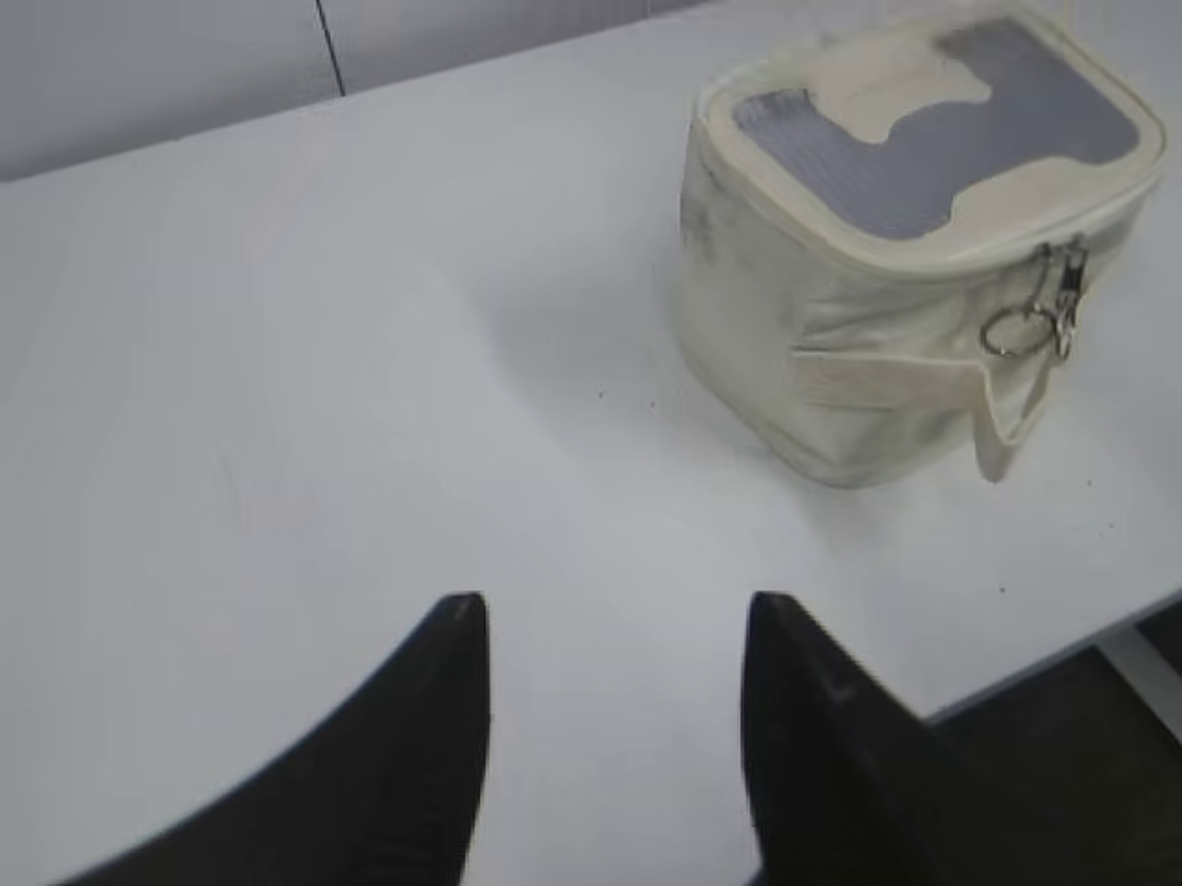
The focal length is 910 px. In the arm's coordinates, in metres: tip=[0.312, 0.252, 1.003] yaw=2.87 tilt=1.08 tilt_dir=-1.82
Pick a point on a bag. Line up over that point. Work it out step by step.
Bag: at (868, 353)
Going straight down, the gripper lands: below the image
Gap right in the image: about 0.103 m
Gap up in the image: about 0.215 m
Image right, in the arm's axes = (cos(yaw), sin(yaw)) = (cos(2.87), sin(2.87)) = (-0.963, 0.268)
Image up, in the arm's axes = (-sin(yaw), cos(yaw)) = (-0.268, -0.963)
Move = gap right * image right + gap up * image up = 0.103 * (-0.963, 0.268) + 0.215 * (-0.268, -0.963) = (-0.157, -0.179) m
Goal = tip + move = (0.312, 0.252) + (-0.157, -0.179) = (0.155, 0.073) m
Length of the move = sqrt((-0.157)^2 + (-0.179)^2) = 0.238 m
Already lined up (within 0.02 m)? 0.238 >= 0.02, so no
